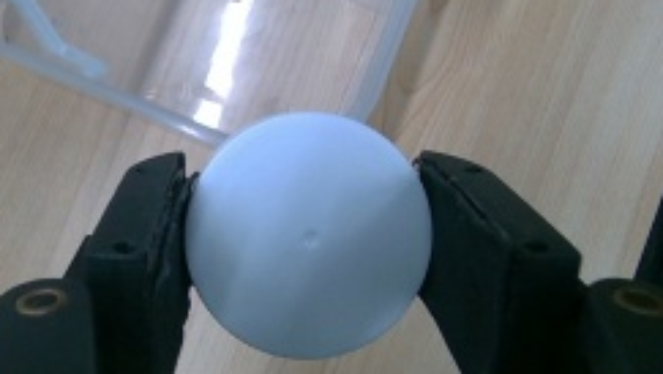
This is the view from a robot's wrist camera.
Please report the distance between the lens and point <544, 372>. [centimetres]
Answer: 8.1
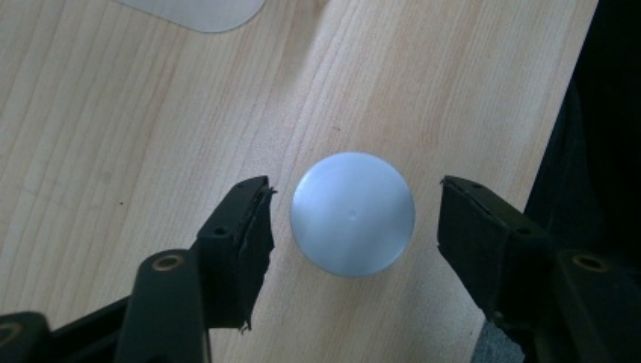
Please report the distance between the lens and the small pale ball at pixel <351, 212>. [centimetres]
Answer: 10.5
